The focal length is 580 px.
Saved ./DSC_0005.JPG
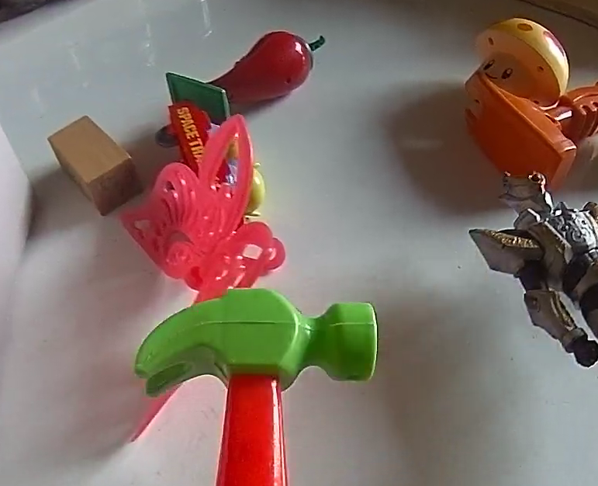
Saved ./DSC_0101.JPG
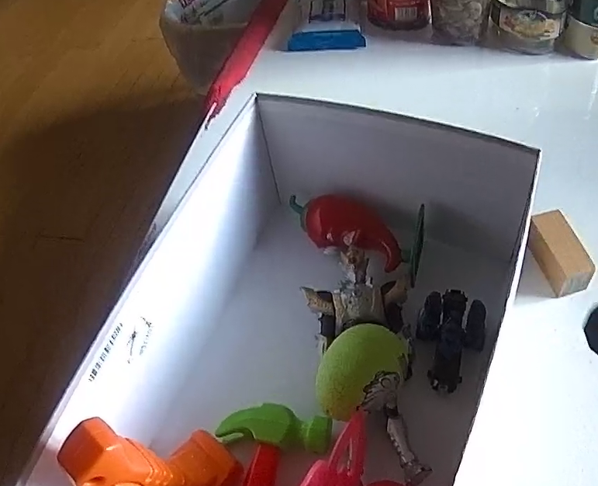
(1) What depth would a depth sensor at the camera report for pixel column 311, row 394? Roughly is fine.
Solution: 38 centimetres
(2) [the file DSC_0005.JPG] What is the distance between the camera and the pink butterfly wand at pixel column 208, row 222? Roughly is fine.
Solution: 26 centimetres
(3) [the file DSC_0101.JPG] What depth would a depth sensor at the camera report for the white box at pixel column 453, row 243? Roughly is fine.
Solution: 44 centimetres
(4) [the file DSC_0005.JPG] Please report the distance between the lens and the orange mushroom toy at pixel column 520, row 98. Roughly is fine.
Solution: 33 centimetres
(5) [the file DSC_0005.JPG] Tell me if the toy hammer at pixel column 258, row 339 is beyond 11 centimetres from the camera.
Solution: yep
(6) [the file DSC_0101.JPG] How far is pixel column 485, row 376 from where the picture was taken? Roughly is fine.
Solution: 26 centimetres
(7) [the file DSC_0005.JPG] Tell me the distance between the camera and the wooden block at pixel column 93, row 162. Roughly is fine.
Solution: 31 centimetres
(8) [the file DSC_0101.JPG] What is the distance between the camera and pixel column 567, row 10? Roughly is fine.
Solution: 57 centimetres
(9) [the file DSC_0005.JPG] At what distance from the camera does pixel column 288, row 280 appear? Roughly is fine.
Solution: 29 centimetres
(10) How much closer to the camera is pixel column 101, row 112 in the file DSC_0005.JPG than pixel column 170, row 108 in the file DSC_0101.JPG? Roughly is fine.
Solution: 71 centimetres
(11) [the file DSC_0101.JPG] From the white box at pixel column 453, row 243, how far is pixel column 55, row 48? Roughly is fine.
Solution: 131 centimetres
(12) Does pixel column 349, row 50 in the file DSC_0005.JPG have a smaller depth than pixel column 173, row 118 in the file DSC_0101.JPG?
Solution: yep
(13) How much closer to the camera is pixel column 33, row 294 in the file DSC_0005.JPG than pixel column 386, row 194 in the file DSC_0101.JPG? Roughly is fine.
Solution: 14 centimetres
